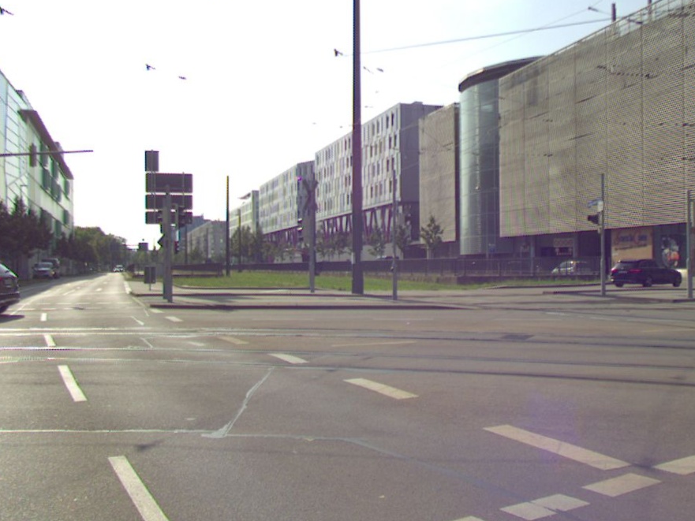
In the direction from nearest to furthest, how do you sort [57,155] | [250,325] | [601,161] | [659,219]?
[250,325]
[57,155]
[659,219]
[601,161]

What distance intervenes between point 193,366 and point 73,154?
75.2 ft

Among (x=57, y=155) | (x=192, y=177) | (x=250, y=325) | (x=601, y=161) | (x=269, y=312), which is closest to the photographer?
(x=250, y=325)

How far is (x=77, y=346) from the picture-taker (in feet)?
44.5

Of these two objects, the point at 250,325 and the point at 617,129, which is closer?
the point at 250,325

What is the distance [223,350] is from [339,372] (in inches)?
136

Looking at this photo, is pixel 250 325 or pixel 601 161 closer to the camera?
pixel 250 325

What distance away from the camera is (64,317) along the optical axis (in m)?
20.8

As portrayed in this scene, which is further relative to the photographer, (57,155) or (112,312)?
(57,155)

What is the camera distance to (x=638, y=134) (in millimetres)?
75345

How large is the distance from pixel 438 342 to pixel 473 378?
4229 millimetres

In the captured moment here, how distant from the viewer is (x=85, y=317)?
20936mm

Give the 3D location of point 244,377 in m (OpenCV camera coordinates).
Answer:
(-1.23, 1.37, 9.47)

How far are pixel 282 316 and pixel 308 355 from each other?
29.6 ft

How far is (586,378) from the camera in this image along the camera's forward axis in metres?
8.97

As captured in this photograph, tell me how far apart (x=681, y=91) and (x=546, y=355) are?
62.0 m

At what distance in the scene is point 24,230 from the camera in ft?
219

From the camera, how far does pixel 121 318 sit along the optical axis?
20.4 meters

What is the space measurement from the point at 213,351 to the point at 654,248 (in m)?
63.5

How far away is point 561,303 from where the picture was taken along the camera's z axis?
25761 mm

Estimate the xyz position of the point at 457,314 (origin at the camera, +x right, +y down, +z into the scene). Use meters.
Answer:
(2.95, 1.40, 20.88)

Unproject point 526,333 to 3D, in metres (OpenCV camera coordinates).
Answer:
(3.45, 1.36, 15.11)

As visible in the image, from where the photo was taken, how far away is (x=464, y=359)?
11.2 m
